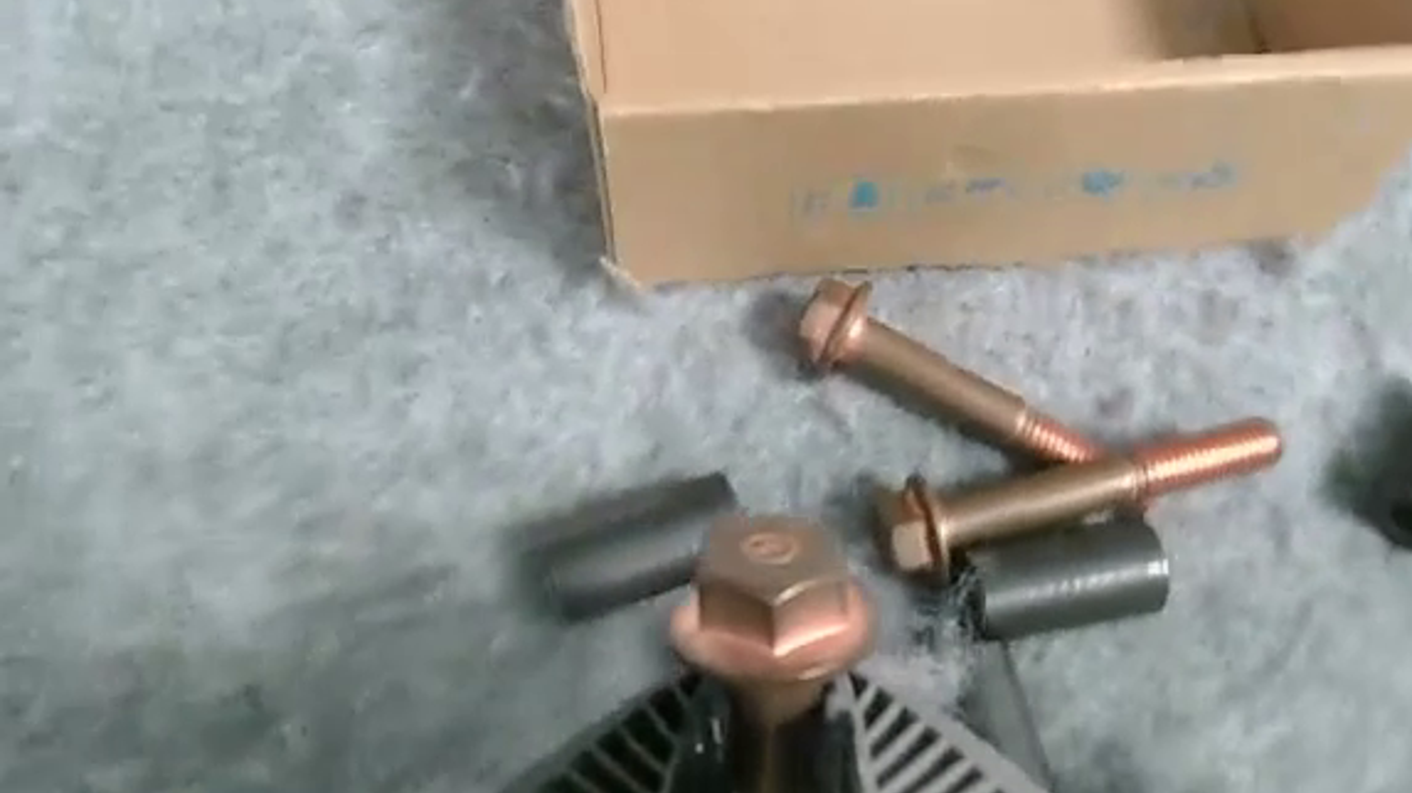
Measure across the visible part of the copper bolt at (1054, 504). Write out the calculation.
Physical size ≈ 7.1 cm
Edges: (882, 533), (1259, 470)
Size in the image = √((1259 − 882)² + (533 − 470)²) = 382 px
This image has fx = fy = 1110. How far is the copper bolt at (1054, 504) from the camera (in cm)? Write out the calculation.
Depth = focal length × physical size ÷ size in the image = 1110 × 7.1 ÷ 382 = 20.6 cm
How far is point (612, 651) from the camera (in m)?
0.193
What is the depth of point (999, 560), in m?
0.191
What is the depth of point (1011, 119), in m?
0.184
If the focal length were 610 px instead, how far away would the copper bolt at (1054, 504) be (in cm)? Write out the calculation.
Depth = focal length × physical size ÷ size in the image = 610 × 7.1 ÷ 382 = 11.3 cm
